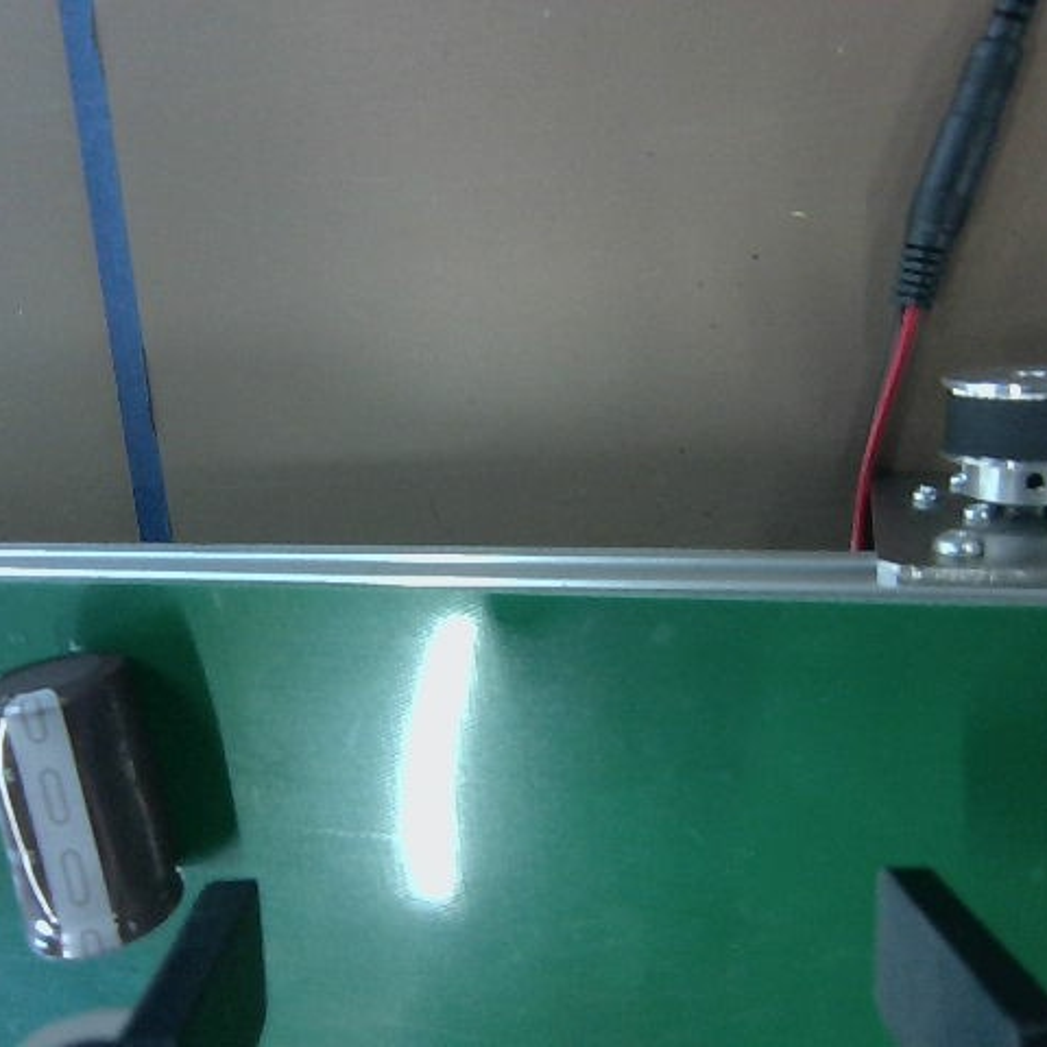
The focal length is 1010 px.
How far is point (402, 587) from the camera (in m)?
0.180
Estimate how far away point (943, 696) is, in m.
0.156
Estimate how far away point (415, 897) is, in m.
0.197
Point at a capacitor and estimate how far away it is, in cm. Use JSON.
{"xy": [53, 725], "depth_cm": 18.5}
